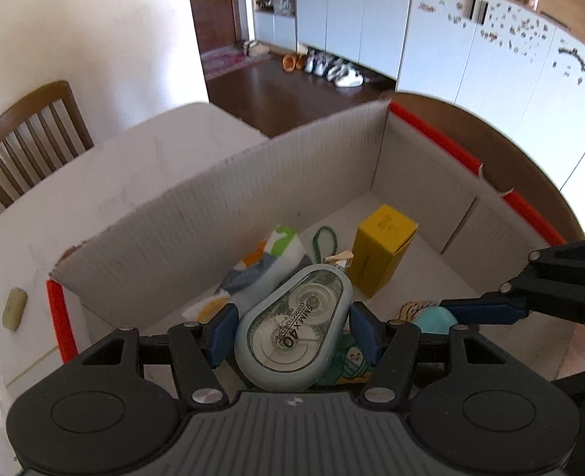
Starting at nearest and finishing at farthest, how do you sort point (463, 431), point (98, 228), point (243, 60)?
1. point (463, 431)
2. point (98, 228)
3. point (243, 60)

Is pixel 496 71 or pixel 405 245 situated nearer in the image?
pixel 405 245

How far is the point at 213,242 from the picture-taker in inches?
8.19

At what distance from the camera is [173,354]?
3.15 inches

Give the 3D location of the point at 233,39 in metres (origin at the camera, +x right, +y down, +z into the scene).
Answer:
(-0.605, -2.027, 2.475)

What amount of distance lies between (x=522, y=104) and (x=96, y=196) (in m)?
1.78

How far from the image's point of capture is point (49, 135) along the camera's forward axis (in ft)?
2.36

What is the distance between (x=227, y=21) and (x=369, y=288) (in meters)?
3.07

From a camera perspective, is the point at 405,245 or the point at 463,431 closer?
the point at 463,431

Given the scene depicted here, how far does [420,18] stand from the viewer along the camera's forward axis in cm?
122.6

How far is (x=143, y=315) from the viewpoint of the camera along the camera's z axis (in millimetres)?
207

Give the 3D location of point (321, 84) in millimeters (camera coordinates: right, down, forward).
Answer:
(218, -1155, 2001)

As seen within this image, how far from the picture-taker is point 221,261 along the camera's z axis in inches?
9.01

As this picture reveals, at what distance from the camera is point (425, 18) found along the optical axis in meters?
1.20

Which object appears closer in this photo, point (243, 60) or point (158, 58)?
point (158, 58)

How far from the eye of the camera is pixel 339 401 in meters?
0.06

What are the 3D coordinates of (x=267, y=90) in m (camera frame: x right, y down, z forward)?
(-0.180, -1.078, 1.960)

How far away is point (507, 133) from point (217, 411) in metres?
1.84

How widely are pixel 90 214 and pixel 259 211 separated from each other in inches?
9.33

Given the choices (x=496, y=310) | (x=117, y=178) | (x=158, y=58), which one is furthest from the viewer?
(x=158, y=58)

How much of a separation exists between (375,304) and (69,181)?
0.43 m

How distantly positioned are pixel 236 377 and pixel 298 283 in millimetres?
95

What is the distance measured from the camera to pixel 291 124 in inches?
66.54
